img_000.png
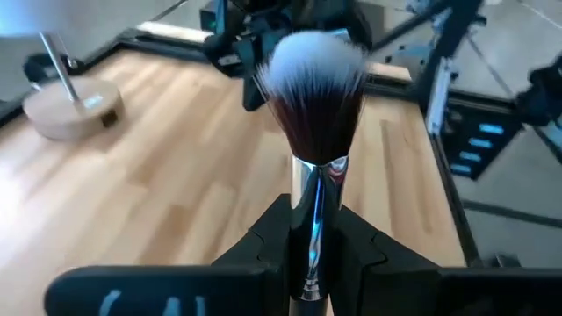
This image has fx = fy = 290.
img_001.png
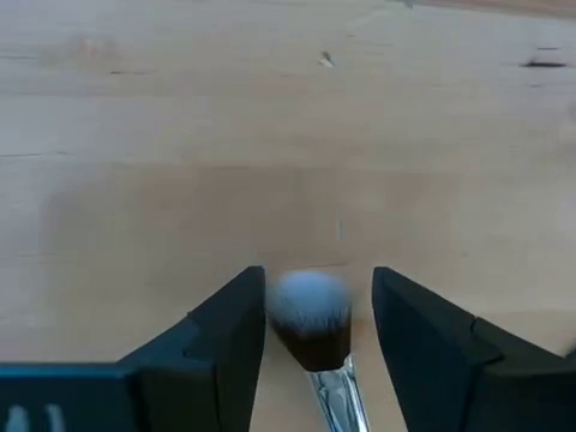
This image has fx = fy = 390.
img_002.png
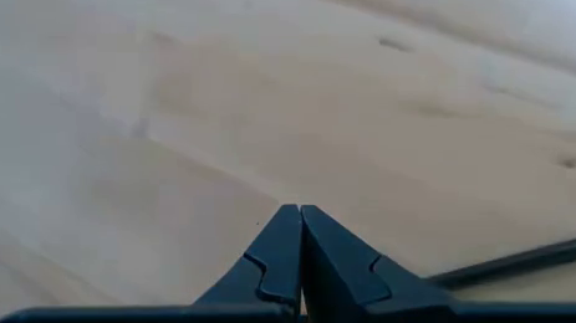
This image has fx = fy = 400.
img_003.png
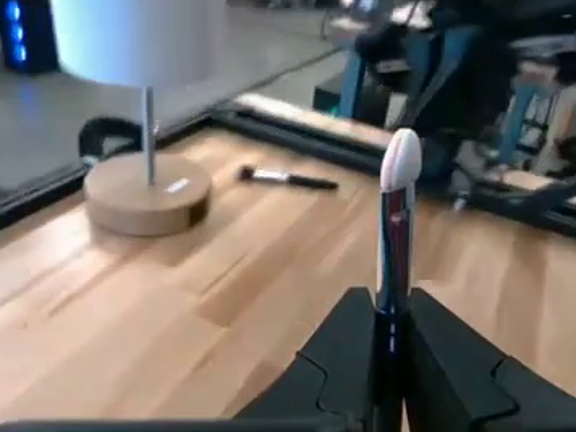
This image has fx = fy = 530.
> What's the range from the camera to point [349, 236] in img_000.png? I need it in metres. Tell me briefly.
Looks like 0.073 m.
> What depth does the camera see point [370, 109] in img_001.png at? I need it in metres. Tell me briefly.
Its depth is about 0.098 m.
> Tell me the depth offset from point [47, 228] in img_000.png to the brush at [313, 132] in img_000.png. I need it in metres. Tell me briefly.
That's about -0.274 m.
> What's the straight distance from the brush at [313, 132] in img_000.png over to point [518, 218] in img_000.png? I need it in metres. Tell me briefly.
~2.104 m
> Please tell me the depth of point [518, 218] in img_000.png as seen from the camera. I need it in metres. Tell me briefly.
Estimated at 1.635 m.
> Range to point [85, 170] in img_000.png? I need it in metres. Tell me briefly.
Somewhere near 0.412 m.
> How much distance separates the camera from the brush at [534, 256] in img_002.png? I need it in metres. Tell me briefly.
It's roughly 0.122 m from the lens.
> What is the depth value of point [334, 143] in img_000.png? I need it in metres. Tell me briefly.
Approximately 0.069 m.
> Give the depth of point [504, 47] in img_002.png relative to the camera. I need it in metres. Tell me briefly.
The camera is 0.148 m from point [504, 47] in img_002.png.
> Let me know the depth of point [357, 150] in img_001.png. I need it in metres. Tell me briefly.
Its depth is about 0.100 m.
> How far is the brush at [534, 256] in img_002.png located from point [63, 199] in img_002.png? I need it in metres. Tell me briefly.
It comes to 0.155 m.
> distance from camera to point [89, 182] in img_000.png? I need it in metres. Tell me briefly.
About 0.398 m.
